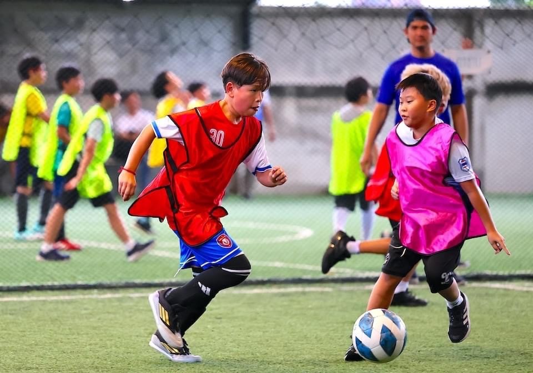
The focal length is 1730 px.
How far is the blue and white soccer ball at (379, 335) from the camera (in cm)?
812.5
